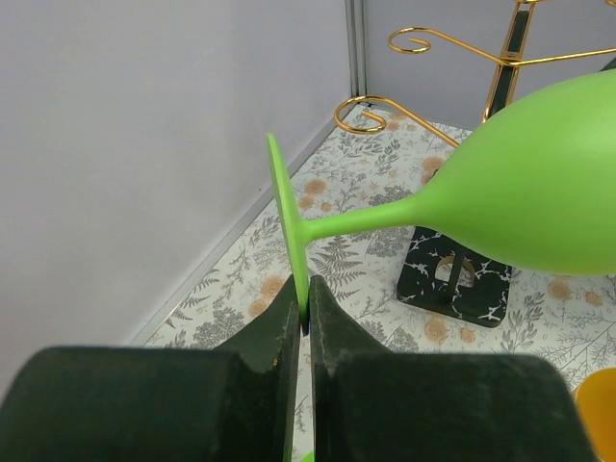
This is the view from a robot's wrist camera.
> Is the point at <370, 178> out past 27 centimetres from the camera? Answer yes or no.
Yes
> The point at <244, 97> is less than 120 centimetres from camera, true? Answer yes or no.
Yes
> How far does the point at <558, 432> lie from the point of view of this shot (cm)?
3.0 centimetres
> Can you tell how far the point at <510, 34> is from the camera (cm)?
38.4 centimetres
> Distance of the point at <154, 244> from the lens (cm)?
53.7 centimetres
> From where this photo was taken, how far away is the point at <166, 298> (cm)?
58.6 centimetres
